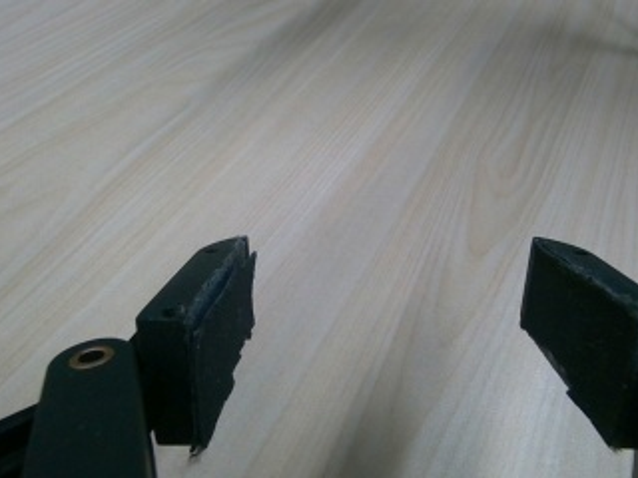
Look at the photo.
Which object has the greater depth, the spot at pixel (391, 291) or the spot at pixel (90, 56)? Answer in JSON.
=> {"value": "spot at pixel (90, 56)"}
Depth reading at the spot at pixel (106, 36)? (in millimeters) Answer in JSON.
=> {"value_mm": 263}
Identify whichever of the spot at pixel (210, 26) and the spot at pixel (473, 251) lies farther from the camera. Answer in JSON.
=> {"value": "spot at pixel (210, 26)"}
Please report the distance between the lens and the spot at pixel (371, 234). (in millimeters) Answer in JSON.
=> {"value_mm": 182}
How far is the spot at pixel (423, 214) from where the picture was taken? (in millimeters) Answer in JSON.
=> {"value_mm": 188}
